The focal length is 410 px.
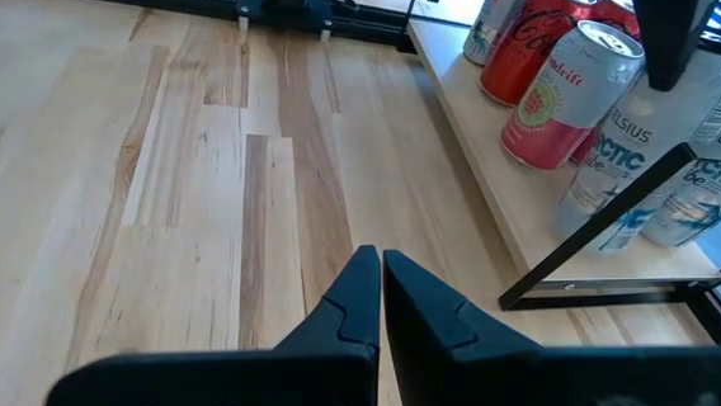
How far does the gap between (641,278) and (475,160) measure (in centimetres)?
16.4

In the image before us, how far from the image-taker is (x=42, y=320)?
0.794 feet

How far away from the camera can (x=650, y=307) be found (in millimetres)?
380

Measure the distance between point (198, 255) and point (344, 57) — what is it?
342mm

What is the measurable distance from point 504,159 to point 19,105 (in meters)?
0.437

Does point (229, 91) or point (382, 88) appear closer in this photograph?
point (229, 91)

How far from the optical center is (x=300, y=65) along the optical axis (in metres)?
0.496

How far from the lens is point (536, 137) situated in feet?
1.203

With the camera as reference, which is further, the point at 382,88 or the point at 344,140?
the point at 382,88

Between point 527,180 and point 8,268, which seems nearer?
point 8,268

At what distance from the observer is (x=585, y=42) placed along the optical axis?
1.033ft

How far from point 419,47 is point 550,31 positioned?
0.561 ft

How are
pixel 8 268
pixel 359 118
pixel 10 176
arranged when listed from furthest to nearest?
1. pixel 359 118
2. pixel 10 176
3. pixel 8 268

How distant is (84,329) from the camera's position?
0.805ft

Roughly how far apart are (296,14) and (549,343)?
46.5 cm

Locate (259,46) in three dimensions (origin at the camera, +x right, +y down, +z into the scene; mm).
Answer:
(-125, -194, 500)

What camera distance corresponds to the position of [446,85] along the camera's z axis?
1.504 ft

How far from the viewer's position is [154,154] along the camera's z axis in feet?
1.142

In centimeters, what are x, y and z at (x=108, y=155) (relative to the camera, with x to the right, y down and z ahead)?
(-20.9, -4.0, 33.4)

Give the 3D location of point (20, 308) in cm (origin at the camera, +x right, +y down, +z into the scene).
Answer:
(-20.5, 6.4, 24.3)

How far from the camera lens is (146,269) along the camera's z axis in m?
0.280

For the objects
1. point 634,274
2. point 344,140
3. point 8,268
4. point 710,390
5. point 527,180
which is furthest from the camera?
point 344,140

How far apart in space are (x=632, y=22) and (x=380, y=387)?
1.332ft
